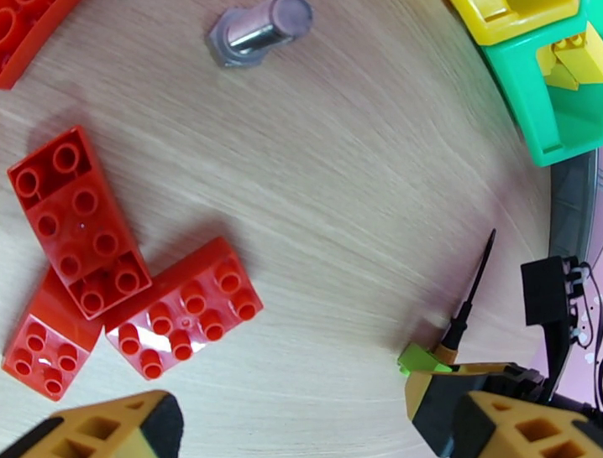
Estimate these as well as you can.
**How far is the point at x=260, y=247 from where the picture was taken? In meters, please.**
0.161

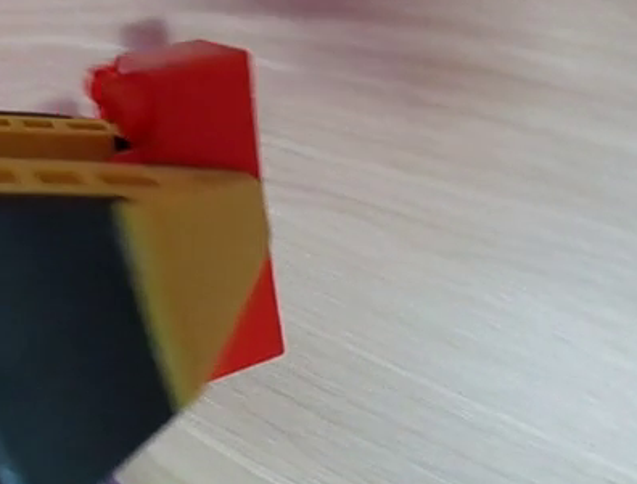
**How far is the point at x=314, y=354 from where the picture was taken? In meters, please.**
0.237

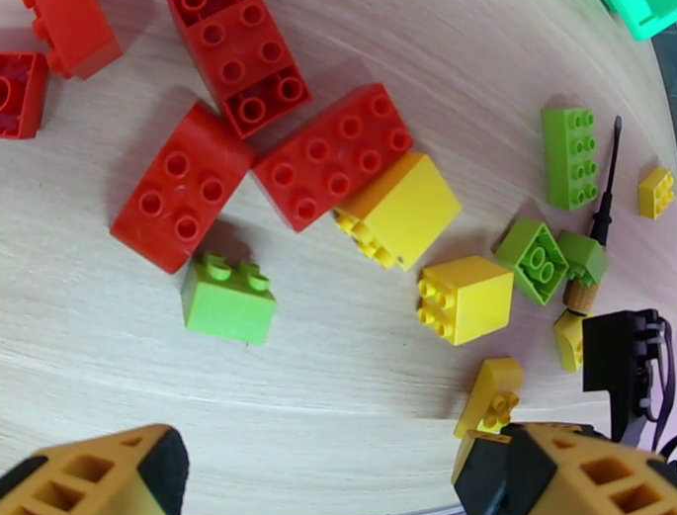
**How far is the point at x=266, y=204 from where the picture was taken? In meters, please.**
0.173

